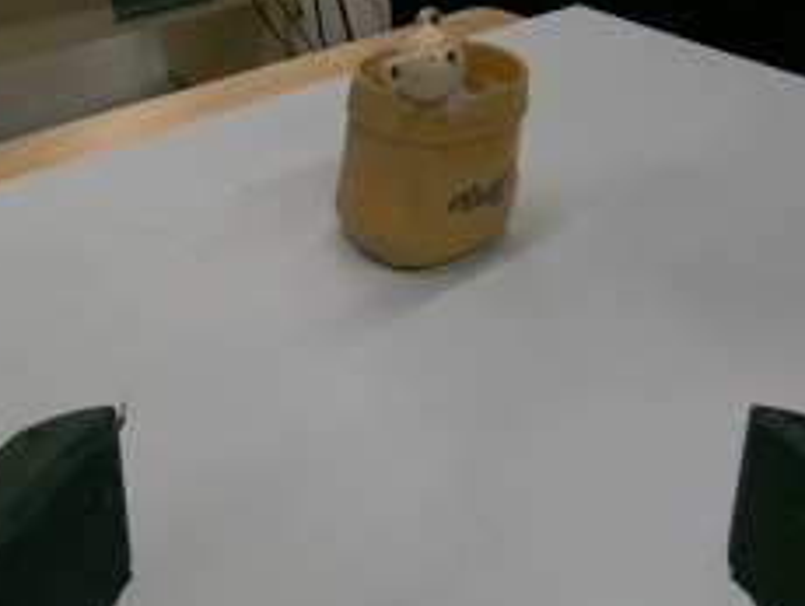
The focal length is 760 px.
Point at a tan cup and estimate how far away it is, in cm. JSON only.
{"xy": [425, 201], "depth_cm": 32.2}
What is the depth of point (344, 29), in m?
1.82
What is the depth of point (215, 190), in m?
0.40
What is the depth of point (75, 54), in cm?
220.3
